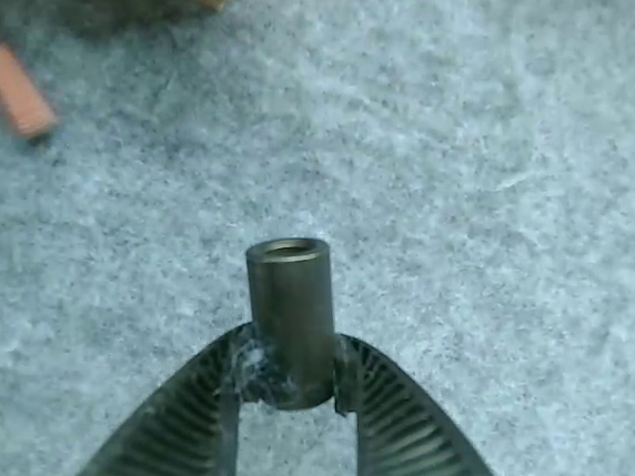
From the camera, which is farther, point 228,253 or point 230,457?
point 228,253

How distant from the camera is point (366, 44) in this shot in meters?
0.153

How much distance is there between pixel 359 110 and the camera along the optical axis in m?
0.152

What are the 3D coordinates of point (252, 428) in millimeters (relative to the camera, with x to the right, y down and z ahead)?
(-19, 57, 149)

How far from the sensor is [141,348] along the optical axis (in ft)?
0.490

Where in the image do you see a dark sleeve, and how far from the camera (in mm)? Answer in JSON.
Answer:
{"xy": [290, 306], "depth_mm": 101}

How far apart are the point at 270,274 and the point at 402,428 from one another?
0.125ft

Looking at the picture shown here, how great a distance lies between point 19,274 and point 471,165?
0.139 m

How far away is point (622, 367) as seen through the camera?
15.2 centimetres

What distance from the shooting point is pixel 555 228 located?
0.499ft

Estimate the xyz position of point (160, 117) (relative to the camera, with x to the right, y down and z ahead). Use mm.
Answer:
(-47, -36, 151)

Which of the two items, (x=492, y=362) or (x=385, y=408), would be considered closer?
(x=385, y=408)

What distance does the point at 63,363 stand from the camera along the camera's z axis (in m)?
0.149

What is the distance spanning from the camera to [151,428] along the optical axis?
0.273 feet

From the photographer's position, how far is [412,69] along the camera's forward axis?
0.502ft

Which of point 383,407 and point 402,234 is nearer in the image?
point 383,407

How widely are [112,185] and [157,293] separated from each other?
35mm

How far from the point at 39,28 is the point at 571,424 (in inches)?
7.84
